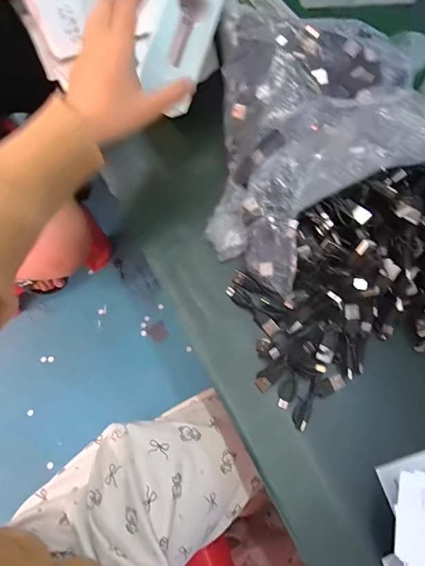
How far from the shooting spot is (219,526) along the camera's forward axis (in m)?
0.50

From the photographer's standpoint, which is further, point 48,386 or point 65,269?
point 48,386

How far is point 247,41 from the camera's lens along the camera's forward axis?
1.264 feet

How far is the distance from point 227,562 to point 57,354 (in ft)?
2.42

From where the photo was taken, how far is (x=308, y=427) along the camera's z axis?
1.136 ft

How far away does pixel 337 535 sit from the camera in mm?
323

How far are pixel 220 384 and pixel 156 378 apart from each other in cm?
78.9

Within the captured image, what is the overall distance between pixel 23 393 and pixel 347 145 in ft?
3.52

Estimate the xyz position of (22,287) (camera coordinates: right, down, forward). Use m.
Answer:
(-0.485, 0.010, 1.007)

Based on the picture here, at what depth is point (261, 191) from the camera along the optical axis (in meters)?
0.37

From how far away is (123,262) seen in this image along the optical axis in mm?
1221

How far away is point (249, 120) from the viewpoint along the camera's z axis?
39.2 centimetres

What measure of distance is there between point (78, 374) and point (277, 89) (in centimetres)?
97.7

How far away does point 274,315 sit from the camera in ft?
1.24

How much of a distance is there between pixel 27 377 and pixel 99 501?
2.543 ft

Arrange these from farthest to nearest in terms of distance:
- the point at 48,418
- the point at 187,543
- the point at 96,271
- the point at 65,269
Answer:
the point at 96,271 → the point at 48,418 → the point at 65,269 → the point at 187,543

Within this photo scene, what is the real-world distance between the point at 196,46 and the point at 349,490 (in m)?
0.46

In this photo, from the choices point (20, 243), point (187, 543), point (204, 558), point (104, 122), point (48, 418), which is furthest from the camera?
point (48, 418)

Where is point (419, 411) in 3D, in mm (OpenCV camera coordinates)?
(186, 115, 355)

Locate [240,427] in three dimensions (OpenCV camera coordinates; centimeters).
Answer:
(2.5, 13.0, 35.7)

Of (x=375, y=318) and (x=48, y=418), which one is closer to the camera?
(x=375, y=318)

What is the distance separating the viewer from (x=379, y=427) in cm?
35.0
